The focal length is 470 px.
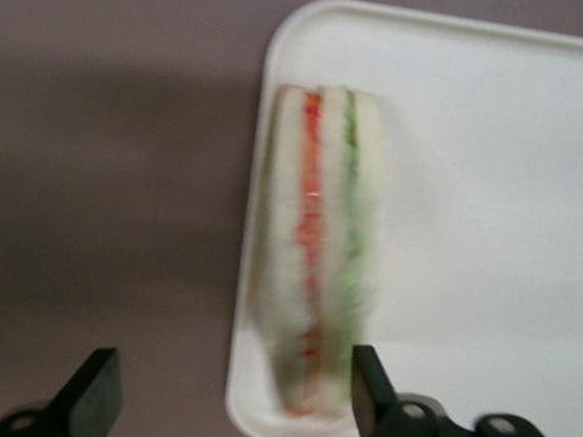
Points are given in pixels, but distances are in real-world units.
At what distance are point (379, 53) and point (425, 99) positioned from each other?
0.111 ft

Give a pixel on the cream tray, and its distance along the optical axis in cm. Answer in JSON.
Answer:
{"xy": [511, 209], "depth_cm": 26.1}

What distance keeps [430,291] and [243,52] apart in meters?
0.172

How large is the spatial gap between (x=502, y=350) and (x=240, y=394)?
6.55 inches

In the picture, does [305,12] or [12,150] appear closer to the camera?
[305,12]

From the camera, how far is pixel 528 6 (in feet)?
0.743

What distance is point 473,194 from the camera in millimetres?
259

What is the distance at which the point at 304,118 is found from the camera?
0.628 ft

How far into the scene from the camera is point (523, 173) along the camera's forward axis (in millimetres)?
254

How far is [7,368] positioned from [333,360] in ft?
0.780

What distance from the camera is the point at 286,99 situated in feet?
0.675

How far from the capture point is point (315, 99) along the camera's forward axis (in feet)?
0.667

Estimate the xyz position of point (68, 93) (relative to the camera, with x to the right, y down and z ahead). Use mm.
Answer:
(-118, -66, 246)

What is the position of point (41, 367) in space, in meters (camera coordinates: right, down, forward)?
(-0.161, 0.096, 0.305)

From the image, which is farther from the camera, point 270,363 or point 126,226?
point 126,226

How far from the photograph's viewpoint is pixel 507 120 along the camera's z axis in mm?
244

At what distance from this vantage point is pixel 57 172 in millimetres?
260

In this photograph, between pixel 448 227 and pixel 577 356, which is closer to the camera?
pixel 448 227

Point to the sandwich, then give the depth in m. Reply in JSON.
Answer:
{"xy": [316, 258], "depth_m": 0.176}
